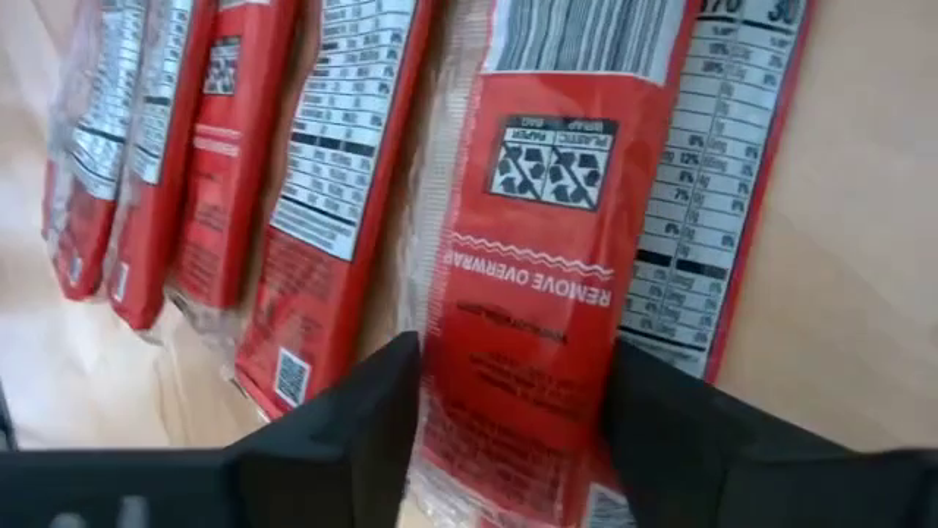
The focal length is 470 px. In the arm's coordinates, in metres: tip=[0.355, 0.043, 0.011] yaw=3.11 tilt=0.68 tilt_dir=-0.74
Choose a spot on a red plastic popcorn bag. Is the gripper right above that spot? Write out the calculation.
Red plastic popcorn bag: at (349, 109)
Where the gripper would land: (508, 346)
Offset right in the image ≈ -0.037 m
Offset up in the image ≈ 0.058 m
Image right, in the arm's axes = (cos(yaw), sin(yaw)) = (cos(3.11), sin(3.11)) = (-1.000, 0.032)
Image up, in the arm's axes = (-sin(yaw), cos(yaw)) = (-0.032, -1.000)
Move = offset right * image right + offset up * image up = -0.037 * (-1.000, 0.032) + 0.058 * (-0.032, -1.000) = (0.035, -0.059) m
Goal = tip + move = (0.355, 0.043) + (0.035, -0.059) = (0.390, -0.016) m
Length of the move = sqrt(0.035^2 + (-0.059)^2) = 0.069 m
Lined up (within 0.02 m)? 0.069 >= 0.02, so no
